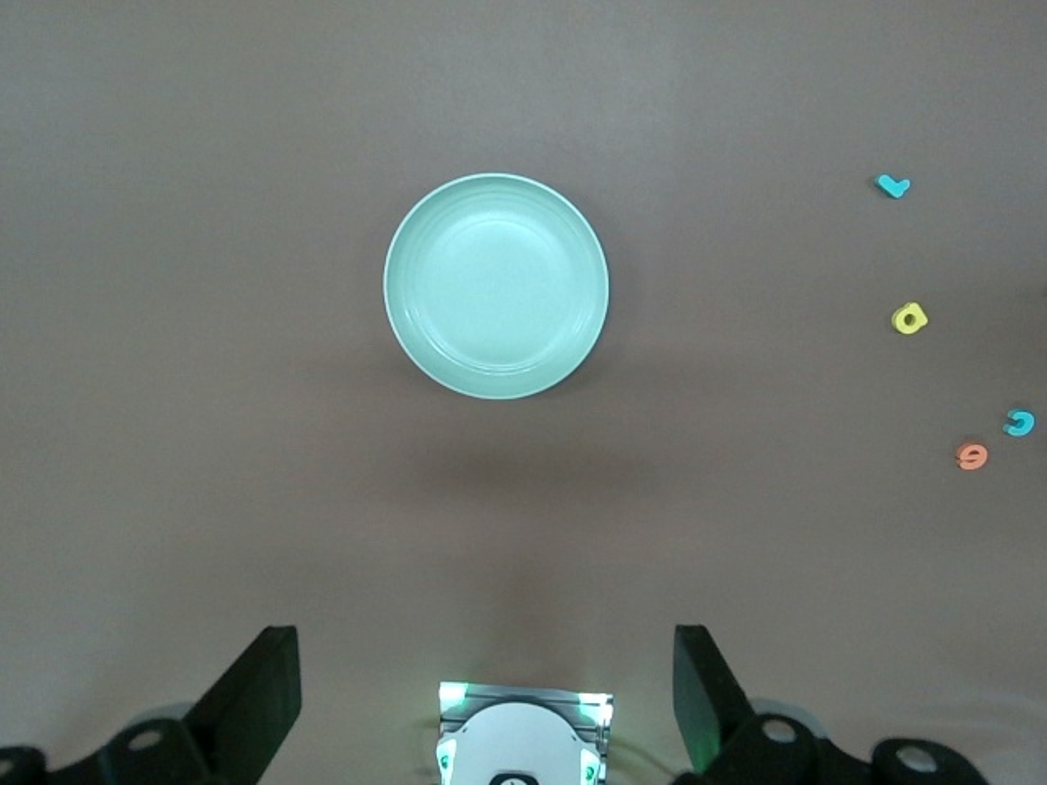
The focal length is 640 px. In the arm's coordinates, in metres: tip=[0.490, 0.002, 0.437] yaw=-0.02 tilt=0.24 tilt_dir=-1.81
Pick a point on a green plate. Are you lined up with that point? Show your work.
Green plate: at (496, 287)
Where the gripper would land: (541, 314)
Gap right in the image: about -0.042 m
Gap up in the image: about 0.025 m
Image right, in the arm's axes = (cos(yaw), sin(yaw)) = (cos(-0.02), sin(-0.02)) = (1.000, -0.020)
Image up, in the arm's axes = (-sin(yaw), cos(yaw)) = (0.020, 1.000)
Move = gap right * image right + gap up * image up = -0.042 * (1.000, -0.020) + 0.025 * (0.020, 1.000) = (-0.042, 0.026) m
New position = tip + move = (0.490, 0.002) + (-0.042, 0.026) = (0.448, 0.028) m
Length of the move = sqrt((-0.042)^2 + 0.026^2) = 0.049 m
Lined up (within 0.02 m)? 0.049 >= 0.02, so no
